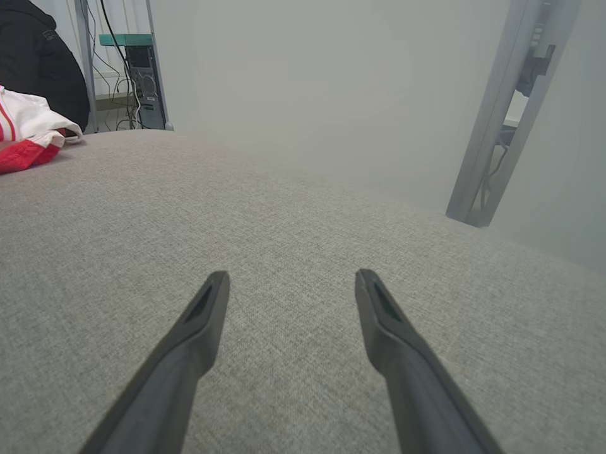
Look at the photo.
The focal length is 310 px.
distance from camera to the slanted metal post near (x=502, y=113)? A rough figure will do. -> 0.46m
Point (x=564, y=381) is it farther from camera than point (x=575, y=123)? -> no
does the camera sit more than 0.8m from point (x=66, y=107) -> yes
How far is the slanted metal post near (x=502, y=113) to point (x=564, y=381)? A rough figure will do. -> 0.44m
